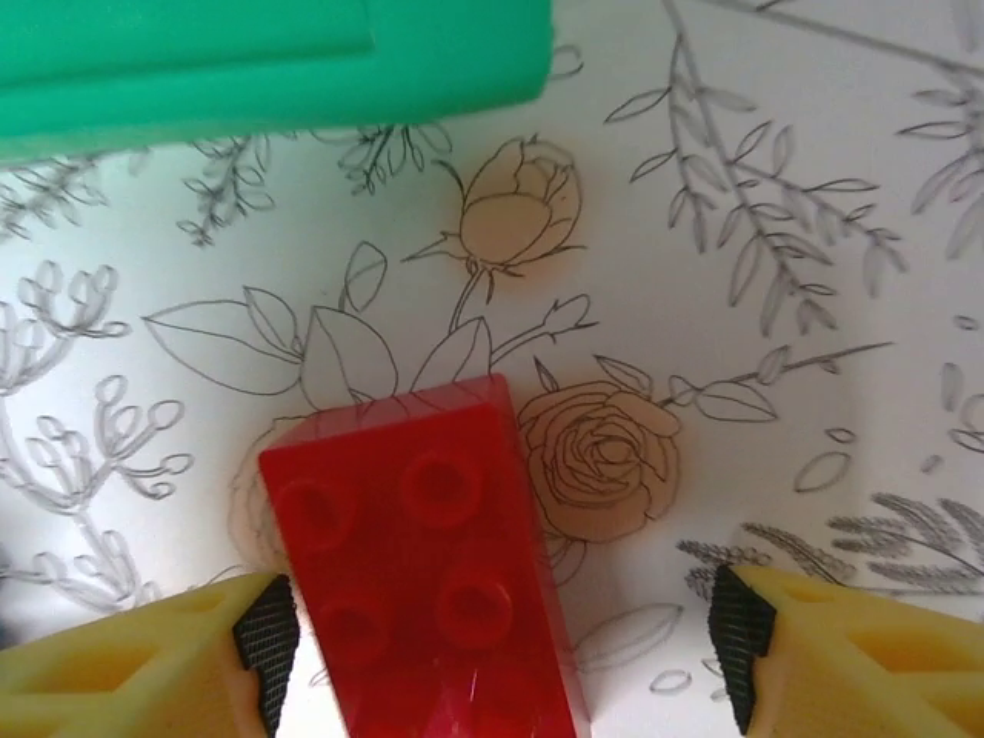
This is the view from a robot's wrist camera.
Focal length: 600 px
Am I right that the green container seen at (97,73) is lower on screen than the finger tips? No.
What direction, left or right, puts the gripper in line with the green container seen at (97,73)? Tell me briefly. I'd say left.
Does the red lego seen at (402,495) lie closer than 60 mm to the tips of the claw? yes
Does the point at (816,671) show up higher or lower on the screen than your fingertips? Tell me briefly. The point at (816,671) is lower in the 2D image.
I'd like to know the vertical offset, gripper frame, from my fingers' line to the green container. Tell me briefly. The green container is 73 mm up.
